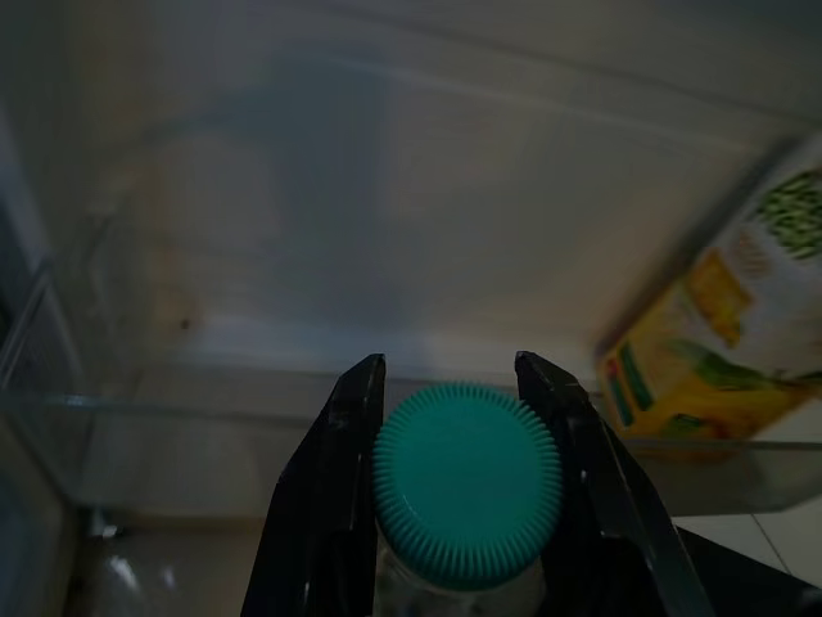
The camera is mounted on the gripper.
> For a two-finger grasp, how wide is the round teal ribbed cap at (x=466, y=462) (millimeters)? Digits only.
27
